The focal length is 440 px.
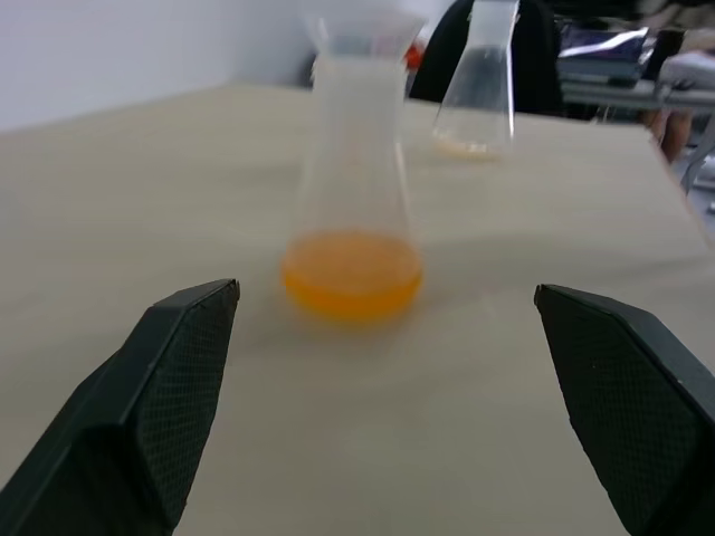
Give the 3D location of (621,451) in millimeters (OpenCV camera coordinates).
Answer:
(43, 29, 70)

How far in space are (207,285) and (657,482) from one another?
87mm

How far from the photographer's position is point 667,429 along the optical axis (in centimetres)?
6.1

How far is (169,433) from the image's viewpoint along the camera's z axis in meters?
0.06

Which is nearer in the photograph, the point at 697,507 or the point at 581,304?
the point at 697,507

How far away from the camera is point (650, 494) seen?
0.06m

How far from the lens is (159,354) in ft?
0.21

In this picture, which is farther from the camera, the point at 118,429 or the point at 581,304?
the point at 581,304

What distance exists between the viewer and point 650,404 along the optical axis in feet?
0.21

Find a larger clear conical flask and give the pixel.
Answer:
[477,79]

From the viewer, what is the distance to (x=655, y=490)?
64 mm

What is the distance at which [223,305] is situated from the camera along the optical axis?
0.09 meters

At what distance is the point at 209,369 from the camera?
0.08m

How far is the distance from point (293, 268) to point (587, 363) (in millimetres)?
188

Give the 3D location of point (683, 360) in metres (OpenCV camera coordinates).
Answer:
(0.048, 0.013, 0.065)

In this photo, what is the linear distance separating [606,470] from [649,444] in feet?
0.04

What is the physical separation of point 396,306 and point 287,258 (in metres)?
0.07
